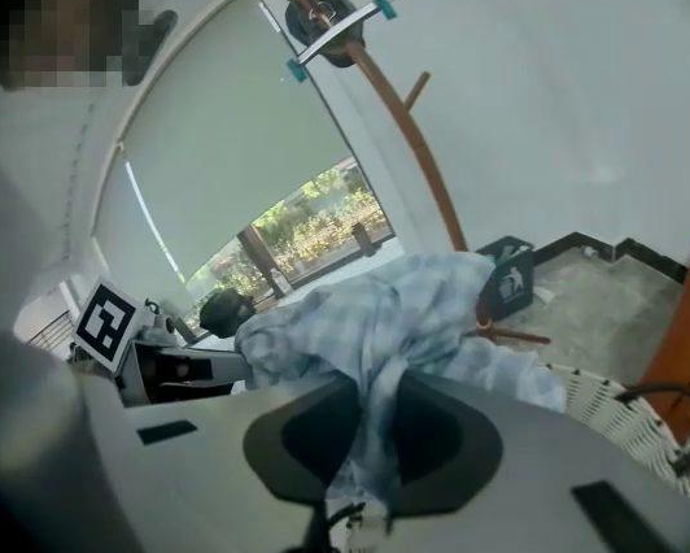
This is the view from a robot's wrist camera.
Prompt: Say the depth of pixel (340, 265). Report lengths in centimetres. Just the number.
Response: 124.4

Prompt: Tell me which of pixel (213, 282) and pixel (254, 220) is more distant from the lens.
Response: pixel (213, 282)

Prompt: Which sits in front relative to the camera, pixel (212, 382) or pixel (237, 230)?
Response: pixel (212, 382)

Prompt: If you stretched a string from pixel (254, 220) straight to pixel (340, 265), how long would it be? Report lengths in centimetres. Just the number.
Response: 59.5

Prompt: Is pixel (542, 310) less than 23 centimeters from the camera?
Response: no

